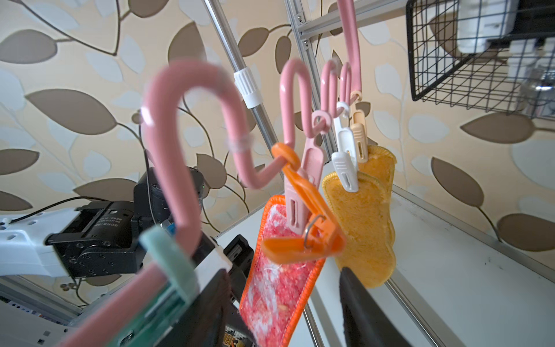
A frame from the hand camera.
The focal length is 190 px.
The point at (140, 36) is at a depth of 465 millimeters.
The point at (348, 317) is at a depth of 85 millimeters.
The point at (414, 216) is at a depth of 458 millimeters.
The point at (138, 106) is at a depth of 514 millimeters.
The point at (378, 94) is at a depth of 458 millimeters.
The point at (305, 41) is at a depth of 589 millimeters.
